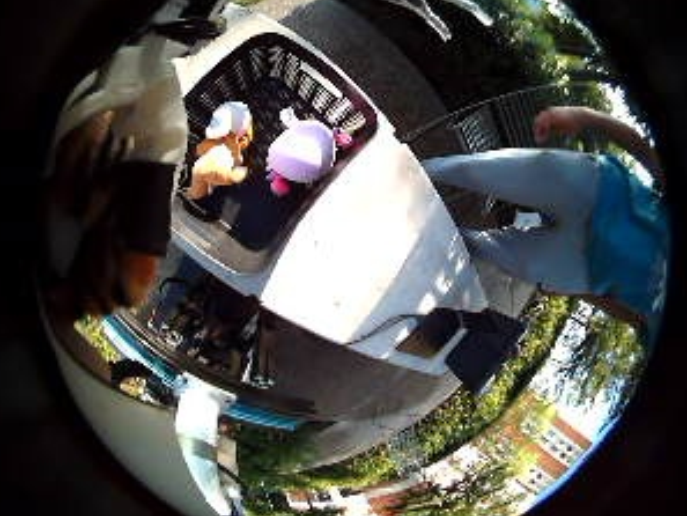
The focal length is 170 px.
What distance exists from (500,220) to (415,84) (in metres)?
1.400

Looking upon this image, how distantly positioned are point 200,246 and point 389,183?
44.6cm

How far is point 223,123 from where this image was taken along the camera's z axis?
20.3cm

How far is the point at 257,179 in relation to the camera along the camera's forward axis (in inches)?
12.97

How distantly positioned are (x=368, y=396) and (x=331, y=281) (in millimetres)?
1976

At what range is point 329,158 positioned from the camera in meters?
0.281

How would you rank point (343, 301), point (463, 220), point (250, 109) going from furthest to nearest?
point (463, 220) → point (343, 301) → point (250, 109)

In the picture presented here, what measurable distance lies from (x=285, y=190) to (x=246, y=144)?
130 mm

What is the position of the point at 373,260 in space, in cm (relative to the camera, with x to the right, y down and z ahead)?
(8.5, 0.8, 49.5)

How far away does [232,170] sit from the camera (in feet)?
0.840

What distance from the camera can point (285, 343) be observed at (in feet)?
3.696

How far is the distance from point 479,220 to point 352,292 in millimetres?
1486

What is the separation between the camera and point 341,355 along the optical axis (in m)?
1.305

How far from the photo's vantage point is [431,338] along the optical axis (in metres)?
0.735

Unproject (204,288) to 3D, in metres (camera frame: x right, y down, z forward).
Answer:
(-0.402, 0.098, 0.427)

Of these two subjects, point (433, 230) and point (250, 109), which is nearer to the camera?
point (250, 109)

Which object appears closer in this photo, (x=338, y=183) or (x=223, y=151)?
(x=223, y=151)

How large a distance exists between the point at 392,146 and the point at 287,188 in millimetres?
302

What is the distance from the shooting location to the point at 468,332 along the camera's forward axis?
2.877 feet

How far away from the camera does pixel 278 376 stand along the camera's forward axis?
3.987ft

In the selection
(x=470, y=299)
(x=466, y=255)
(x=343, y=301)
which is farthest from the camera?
(x=470, y=299)

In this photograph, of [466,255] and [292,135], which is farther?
[466,255]

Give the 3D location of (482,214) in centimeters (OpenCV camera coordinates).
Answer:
(67.1, -19.5, 67.8)
